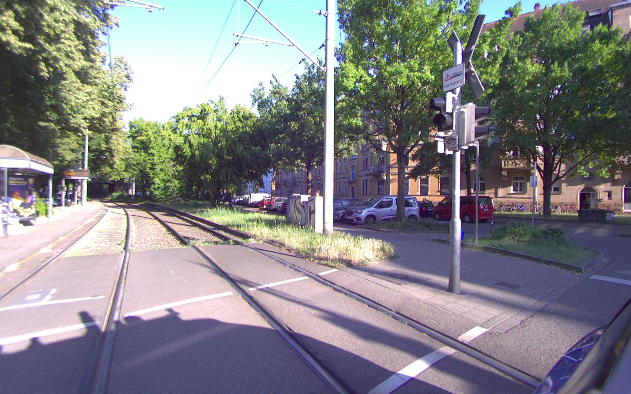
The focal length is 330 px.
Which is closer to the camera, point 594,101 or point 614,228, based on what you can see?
point 614,228

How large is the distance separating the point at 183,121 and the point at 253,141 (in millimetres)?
5926

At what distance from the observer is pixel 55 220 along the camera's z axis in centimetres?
1671

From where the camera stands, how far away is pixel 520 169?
35250 mm

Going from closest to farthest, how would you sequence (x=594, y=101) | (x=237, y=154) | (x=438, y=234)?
1. (x=438, y=234)
2. (x=594, y=101)
3. (x=237, y=154)

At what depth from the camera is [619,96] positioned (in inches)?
709

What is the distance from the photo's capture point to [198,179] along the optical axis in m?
32.2

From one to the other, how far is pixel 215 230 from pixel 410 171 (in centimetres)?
2587

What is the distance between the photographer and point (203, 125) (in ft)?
86.4

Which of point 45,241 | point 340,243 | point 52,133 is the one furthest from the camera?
point 52,133

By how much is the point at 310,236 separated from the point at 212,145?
762 inches

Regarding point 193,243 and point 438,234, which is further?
point 438,234

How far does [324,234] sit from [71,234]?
9.37m

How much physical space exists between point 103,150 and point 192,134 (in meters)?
26.1

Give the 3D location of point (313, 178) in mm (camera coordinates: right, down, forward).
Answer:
(539, -2960, 69182)

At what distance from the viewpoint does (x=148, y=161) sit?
162 ft

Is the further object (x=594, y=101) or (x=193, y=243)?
(x=594, y=101)

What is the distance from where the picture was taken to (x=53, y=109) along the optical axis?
14.7 m

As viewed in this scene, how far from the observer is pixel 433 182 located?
41.2m

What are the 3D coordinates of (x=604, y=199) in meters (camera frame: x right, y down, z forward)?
(28.36, 0.62, 31.52)

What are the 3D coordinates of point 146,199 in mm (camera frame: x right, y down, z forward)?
(-28116, 1050, 55721)

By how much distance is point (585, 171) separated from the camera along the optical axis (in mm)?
28369

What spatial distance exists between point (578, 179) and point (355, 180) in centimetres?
2693
